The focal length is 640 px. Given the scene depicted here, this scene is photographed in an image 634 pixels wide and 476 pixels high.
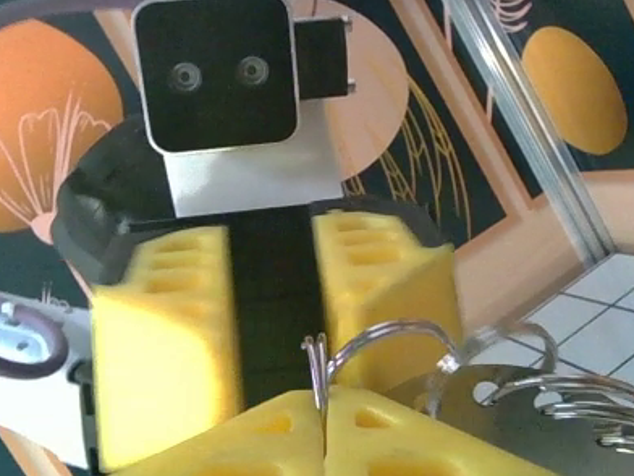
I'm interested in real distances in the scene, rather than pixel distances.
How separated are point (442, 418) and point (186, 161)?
11.3 centimetres

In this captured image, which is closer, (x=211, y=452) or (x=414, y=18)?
(x=211, y=452)

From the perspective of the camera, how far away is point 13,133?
2.446 ft

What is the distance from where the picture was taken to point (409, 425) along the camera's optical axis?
0.259 feet

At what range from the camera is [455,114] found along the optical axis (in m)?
0.88

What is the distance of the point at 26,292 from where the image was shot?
0.76 metres

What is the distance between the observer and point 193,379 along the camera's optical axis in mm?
102

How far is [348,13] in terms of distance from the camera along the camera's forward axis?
2.727ft

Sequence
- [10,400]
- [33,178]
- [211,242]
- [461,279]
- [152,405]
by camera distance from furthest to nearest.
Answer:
[461,279] → [33,178] → [10,400] → [211,242] → [152,405]

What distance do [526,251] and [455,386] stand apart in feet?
2.77

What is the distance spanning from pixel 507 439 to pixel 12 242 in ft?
2.46

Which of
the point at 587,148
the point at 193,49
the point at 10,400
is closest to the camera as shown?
the point at 193,49

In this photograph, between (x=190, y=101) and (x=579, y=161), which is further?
(x=579, y=161)

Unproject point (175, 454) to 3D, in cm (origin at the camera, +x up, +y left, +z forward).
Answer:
(-2.4, 1.6, 7.4)

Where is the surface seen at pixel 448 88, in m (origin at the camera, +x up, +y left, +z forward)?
(0.207, -0.182, 0.870)

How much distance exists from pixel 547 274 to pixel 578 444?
84.8 centimetres

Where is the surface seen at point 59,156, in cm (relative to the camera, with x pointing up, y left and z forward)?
(9.9, 31.1, 76.0)

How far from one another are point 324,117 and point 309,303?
0.05 metres

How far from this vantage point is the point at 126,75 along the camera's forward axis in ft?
2.53

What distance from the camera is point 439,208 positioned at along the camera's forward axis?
2.890ft

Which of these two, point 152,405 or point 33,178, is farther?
point 33,178

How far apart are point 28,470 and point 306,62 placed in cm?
75.7

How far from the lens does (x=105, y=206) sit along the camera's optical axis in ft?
0.80
